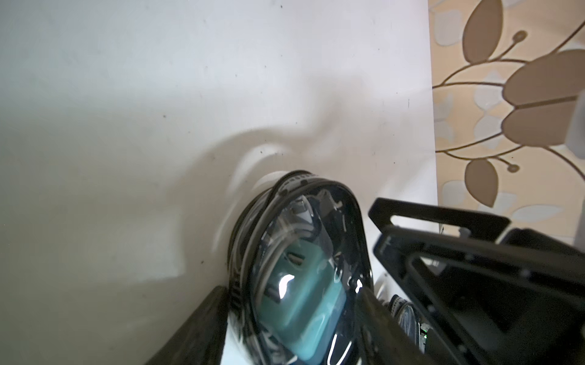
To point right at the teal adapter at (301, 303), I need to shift 4 millimeters to the right and 6 millimeters down.
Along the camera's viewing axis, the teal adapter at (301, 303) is 99 millimeters out.
